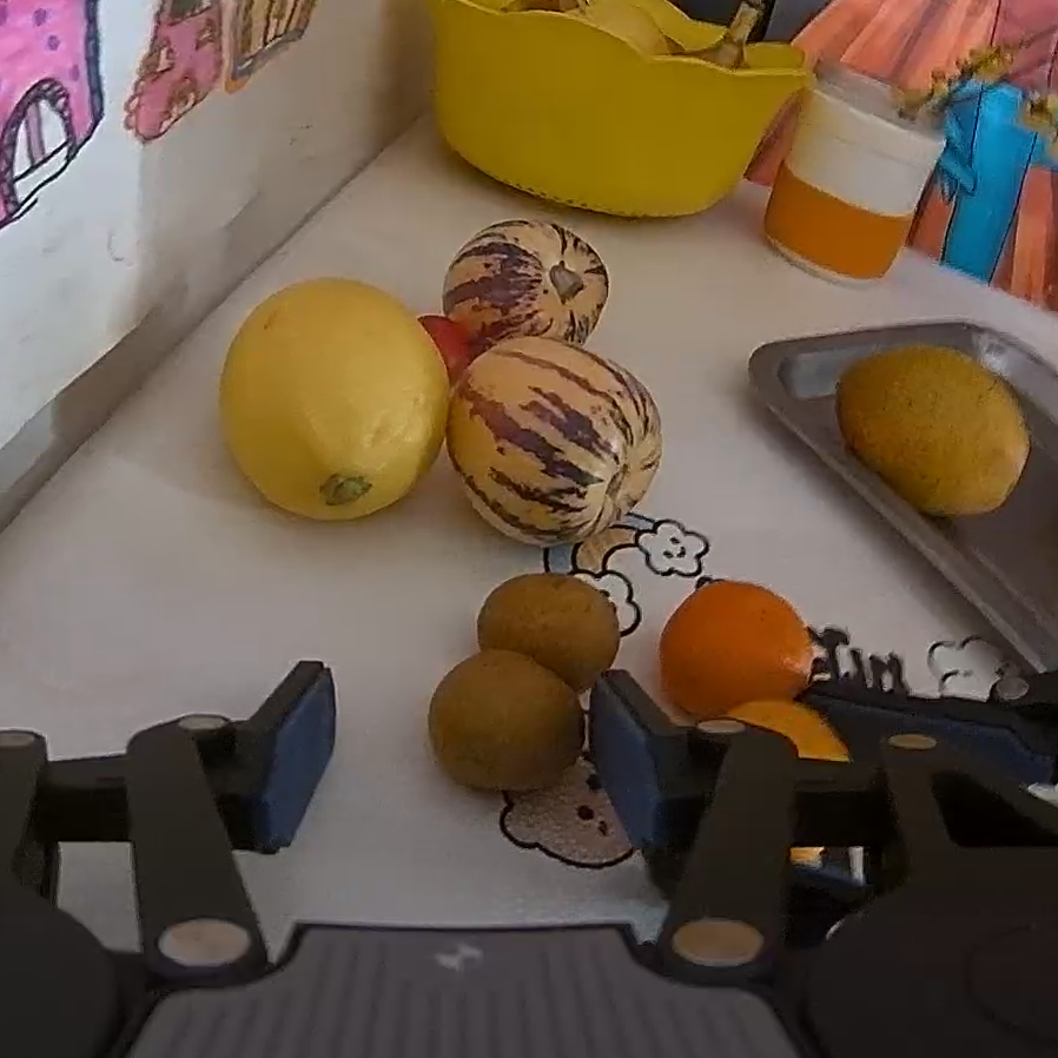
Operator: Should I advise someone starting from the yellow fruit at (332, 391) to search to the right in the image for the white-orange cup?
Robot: Yes
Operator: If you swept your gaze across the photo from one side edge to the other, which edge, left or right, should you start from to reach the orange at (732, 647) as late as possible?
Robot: Left
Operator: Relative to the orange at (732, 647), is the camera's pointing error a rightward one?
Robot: No
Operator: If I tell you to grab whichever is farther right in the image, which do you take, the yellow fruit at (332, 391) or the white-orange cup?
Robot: The white-orange cup
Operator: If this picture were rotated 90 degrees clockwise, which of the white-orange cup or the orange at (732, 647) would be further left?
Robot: The orange
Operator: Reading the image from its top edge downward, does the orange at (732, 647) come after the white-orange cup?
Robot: Yes
